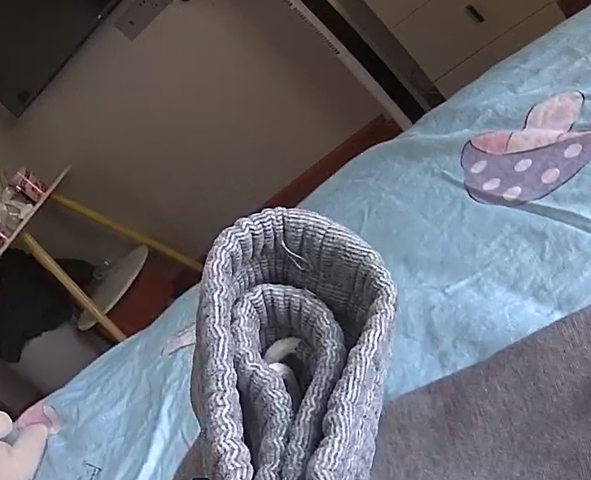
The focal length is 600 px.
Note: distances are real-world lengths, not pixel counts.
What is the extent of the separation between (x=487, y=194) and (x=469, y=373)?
21.4 centimetres

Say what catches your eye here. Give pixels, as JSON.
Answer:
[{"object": "ribbed waistband", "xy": [298, 388]}]

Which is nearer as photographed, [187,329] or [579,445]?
[579,445]

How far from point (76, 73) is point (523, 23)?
1387 millimetres

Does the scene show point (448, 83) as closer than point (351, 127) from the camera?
Yes

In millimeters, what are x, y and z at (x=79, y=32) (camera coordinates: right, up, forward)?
(-666, 679, 1777)

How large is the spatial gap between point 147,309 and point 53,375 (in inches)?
19.23

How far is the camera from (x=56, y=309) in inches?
83.56

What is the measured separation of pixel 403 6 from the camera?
137.0cm

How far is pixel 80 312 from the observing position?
2.163 m

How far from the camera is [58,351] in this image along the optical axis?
7.089 ft

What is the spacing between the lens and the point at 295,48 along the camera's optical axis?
6.070ft

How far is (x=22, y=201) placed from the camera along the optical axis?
73.02 inches

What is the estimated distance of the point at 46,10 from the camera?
1734 millimetres

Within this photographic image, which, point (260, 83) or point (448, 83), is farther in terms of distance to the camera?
point (260, 83)

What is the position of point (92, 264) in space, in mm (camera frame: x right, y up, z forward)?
(-777, -76, 2260)

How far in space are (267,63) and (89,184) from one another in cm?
77.0

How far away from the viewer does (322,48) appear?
1.839 metres
